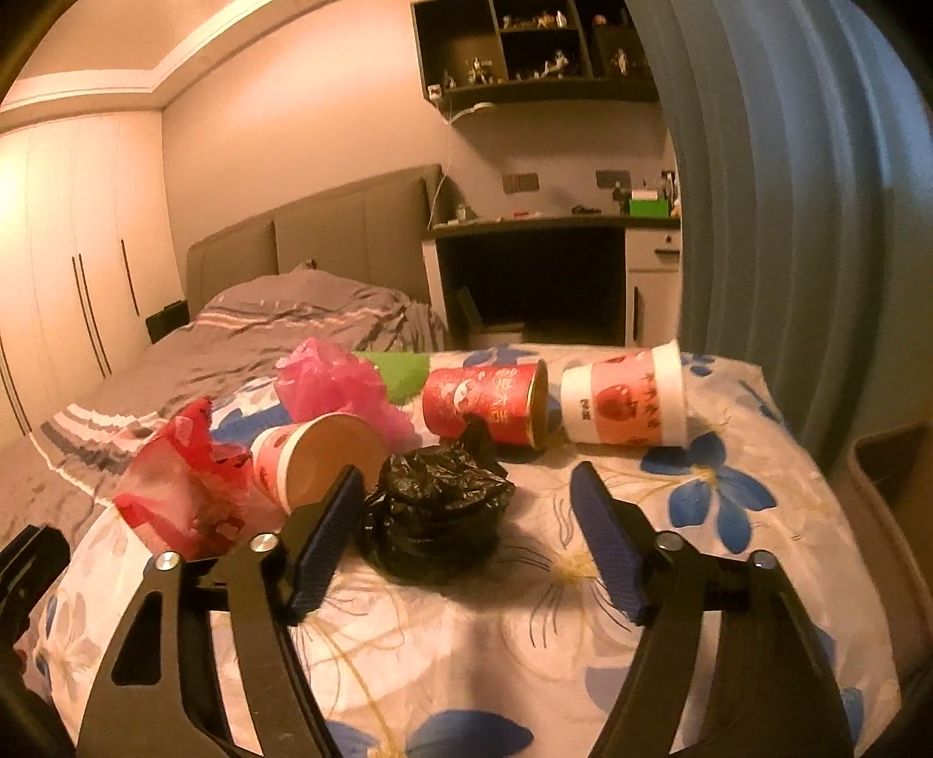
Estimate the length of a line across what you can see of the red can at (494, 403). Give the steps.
Physical size: about 8.8 cm
Edges: (421, 402), (546, 405)
Size in the image = sqrt((546 - 421)^2 + (405 - 402)^2) = 125 px
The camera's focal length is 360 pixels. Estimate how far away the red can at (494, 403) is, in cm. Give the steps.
Distance from the camera = focal length * physical size / size in the image = 360 * 8.8 / 125 = 25.3 cm
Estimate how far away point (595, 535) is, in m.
0.09
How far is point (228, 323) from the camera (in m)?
1.38
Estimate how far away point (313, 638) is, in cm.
12.4
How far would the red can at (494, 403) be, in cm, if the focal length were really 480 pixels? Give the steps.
Distance from the camera = focal length * physical size / size in the image = 480 * 8.8 / 125 = 33.8 cm
